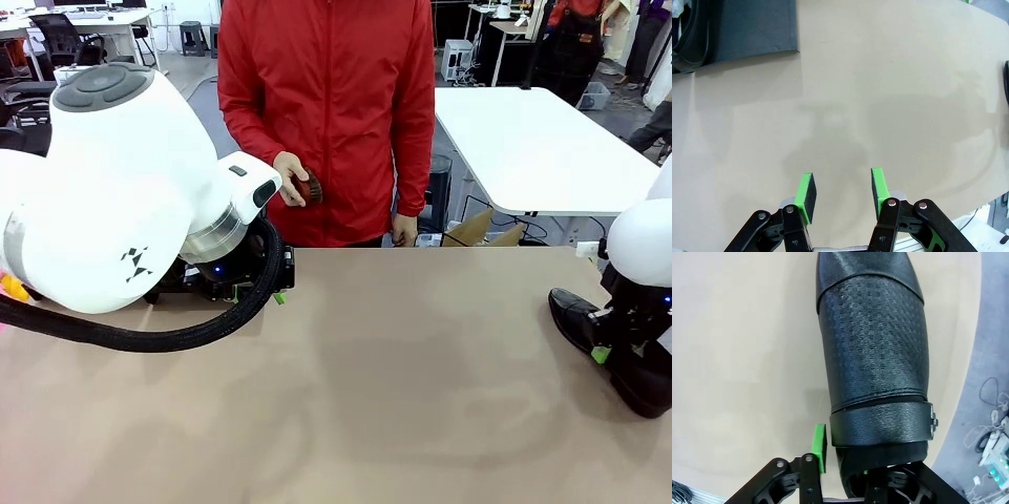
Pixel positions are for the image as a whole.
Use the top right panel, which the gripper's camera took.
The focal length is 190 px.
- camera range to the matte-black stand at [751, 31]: 24.4cm.
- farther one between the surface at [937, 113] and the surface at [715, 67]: The surface at [937, 113].
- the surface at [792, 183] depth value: 32.8cm.
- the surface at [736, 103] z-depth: 30.8cm.
